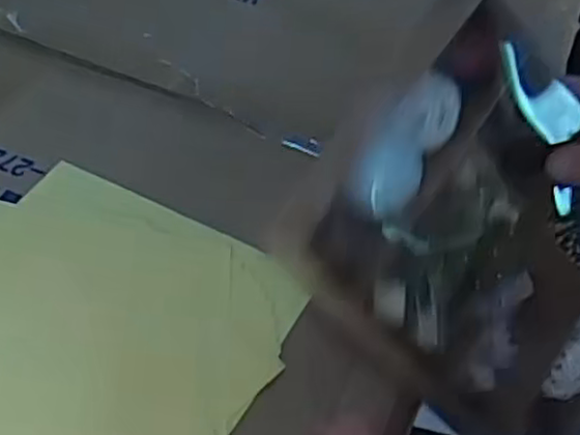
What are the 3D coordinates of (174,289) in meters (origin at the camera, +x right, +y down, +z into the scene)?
(-0.066, 0.041, 0.419)

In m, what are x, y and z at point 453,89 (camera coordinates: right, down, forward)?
(0.076, -0.060, 0.356)

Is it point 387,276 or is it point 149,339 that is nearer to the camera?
point 387,276

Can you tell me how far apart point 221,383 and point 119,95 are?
0.756 ft

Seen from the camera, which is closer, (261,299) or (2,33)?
(261,299)

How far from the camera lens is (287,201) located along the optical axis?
0.508 metres

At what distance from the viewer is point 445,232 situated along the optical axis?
0.359 meters

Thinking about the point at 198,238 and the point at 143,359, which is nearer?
the point at 143,359

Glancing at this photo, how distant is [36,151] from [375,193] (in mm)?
284

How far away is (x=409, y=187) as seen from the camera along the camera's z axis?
1.152 feet

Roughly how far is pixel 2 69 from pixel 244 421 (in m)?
0.325

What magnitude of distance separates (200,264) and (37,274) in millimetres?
96

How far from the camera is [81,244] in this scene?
43.4 cm

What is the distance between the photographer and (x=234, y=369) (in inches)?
15.33

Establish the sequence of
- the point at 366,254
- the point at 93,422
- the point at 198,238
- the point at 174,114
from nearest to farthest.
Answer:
the point at 366,254 → the point at 93,422 → the point at 198,238 → the point at 174,114

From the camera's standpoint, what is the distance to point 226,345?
1.303 ft

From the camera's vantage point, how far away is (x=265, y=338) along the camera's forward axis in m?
0.397

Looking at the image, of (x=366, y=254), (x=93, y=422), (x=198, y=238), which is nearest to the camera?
(x=366, y=254)

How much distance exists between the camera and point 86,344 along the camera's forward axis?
405mm

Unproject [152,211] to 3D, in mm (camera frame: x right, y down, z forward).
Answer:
(-84, -3, 447)

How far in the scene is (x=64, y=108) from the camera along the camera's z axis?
50.7cm

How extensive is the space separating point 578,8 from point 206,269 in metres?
0.426

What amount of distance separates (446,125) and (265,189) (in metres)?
0.176
